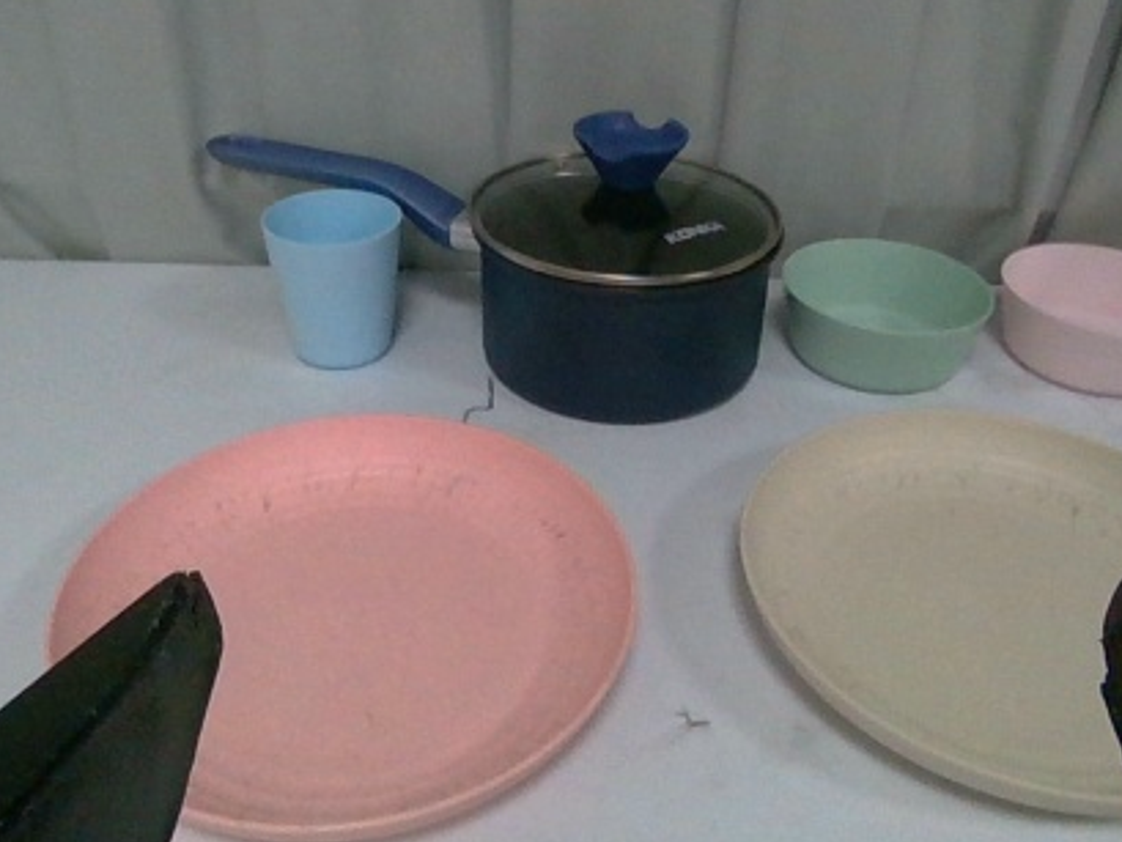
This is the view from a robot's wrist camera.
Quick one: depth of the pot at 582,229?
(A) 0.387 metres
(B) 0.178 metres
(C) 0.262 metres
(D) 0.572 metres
(D)
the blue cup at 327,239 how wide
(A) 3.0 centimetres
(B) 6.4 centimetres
(B)
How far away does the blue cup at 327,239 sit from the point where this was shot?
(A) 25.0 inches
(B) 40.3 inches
(A)
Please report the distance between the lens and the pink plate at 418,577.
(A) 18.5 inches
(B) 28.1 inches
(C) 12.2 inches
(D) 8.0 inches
(A)
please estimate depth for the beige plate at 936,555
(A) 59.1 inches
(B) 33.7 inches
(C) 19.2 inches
(C)
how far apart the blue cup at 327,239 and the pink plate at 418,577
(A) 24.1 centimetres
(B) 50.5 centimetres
(A)
